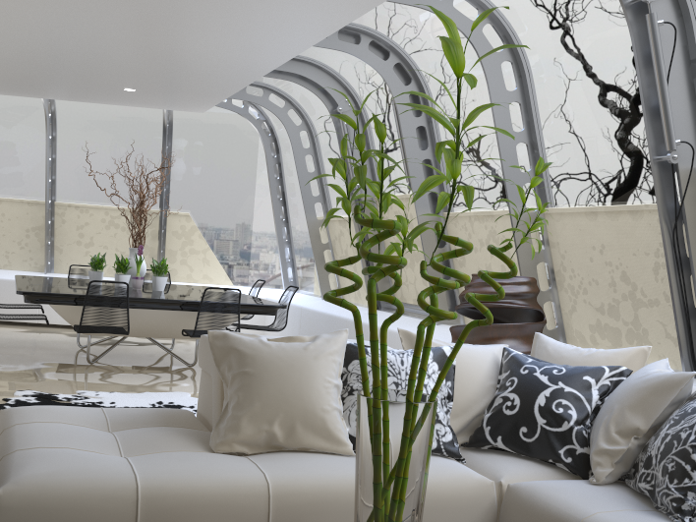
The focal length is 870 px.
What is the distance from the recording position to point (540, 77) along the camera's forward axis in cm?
619

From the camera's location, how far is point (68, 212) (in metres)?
12.0

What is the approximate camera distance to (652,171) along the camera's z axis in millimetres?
4912

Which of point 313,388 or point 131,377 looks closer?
point 313,388

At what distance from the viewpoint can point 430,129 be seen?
779 cm

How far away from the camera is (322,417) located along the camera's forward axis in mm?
3464

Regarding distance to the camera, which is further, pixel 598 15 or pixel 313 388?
pixel 598 15

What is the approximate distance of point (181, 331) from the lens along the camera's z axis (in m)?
8.68

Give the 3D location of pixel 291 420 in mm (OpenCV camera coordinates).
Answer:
(-224, 629, 3438)

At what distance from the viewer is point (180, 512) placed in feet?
9.58

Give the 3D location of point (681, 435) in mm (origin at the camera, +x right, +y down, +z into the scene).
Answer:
(1151, 601, 3044)

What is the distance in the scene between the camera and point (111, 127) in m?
11.8

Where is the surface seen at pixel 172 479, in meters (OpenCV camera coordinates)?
(-0.60, 0.75, 2.98)

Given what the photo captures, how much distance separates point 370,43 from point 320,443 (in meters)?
4.96

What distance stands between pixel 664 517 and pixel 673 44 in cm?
277

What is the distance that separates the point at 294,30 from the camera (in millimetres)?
6406

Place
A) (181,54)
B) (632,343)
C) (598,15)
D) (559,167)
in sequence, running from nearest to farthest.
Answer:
(598,15) < (632,343) < (559,167) < (181,54)

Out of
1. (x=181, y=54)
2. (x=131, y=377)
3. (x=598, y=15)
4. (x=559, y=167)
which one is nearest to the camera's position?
(x=598, y=15)

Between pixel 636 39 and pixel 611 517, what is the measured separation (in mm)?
2881

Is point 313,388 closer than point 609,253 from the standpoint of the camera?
Yes

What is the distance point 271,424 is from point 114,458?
62 cm

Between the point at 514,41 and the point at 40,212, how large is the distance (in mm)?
7918

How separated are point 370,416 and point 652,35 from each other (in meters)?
3.42
